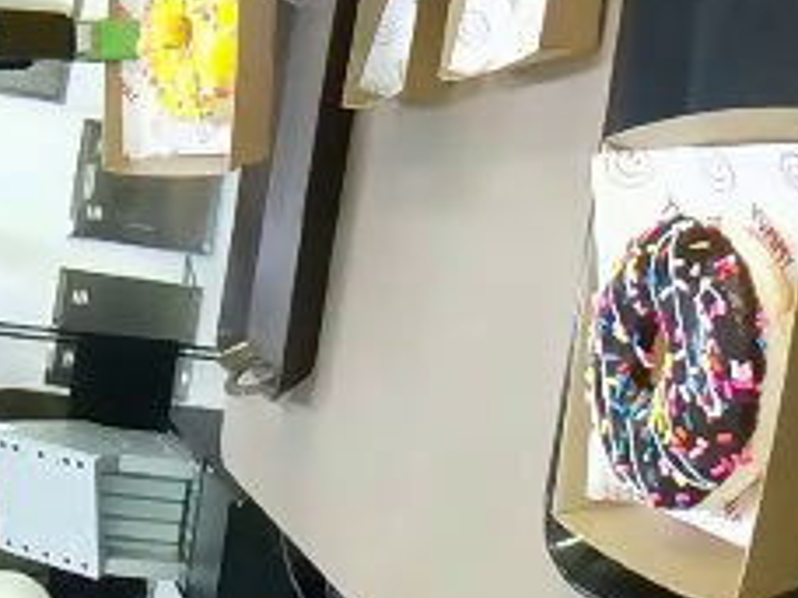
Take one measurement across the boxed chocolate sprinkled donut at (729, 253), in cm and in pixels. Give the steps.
Real size ≈ 15.0 cm
Edge pixels: (685, 592), (743, 113)
Size in pixels = √((743 - 685)² + (592 - 113)²) = 482 px
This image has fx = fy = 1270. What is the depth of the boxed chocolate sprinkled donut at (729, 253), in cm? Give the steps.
Depth = focal length × real size / size in pixels = 1270 × 15.0 / 482 = 39.5 cm
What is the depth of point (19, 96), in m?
4.52
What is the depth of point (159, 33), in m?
0.68
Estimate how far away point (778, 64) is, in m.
0.41
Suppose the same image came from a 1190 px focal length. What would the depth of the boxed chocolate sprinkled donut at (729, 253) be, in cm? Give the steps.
Depth = focal length × real size / size in pixels = 1190 × 15.0 / 482 = 37.0 cm
